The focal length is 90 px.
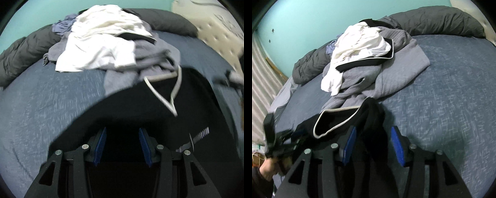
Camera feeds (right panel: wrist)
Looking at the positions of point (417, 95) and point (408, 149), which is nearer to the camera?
point (408, 149)

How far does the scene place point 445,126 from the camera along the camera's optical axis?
0.429ft

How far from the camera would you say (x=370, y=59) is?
25.5 cm

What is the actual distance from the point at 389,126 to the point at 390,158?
0.208ft

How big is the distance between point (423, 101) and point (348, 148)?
172 mm

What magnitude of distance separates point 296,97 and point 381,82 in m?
0.811

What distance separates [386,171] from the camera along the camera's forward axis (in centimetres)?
12.8

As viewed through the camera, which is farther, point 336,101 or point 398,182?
point 336,101

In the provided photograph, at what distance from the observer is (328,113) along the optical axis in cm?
23.1

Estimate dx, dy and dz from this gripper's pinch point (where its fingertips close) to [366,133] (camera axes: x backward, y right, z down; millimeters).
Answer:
(-22, -14, 11)

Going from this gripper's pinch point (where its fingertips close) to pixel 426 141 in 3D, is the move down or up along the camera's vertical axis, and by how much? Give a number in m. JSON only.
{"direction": "down", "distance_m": 0.027}

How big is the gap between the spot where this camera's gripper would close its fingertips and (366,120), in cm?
4.1

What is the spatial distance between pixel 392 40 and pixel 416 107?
0.295 m

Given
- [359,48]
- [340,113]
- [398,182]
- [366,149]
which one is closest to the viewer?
[398,182]

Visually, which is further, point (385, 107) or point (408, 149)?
point (385, 107)

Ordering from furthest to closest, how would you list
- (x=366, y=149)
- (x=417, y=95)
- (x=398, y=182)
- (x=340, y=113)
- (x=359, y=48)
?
(x=359, y=48), (x=340, y=113), (x=417, y=95), (x=366, y=149), (x=398, y=182)

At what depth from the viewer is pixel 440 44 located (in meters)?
0.266

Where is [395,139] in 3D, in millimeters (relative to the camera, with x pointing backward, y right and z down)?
(-95, 24, 38)

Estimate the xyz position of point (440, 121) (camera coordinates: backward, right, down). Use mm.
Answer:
(-140, 122, 32)

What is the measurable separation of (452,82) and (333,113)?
0.318 m

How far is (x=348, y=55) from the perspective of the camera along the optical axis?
277 mm

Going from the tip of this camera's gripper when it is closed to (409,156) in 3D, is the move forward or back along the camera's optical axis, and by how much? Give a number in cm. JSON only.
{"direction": "back", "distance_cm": 6.3}

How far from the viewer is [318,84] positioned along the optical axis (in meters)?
0.495

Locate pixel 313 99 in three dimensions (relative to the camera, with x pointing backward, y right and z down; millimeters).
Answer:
(-410, -308, -29)

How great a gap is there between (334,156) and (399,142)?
6.1cm

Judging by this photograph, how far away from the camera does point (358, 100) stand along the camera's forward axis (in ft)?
0.809

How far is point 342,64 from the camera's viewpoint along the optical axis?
0.266 metres
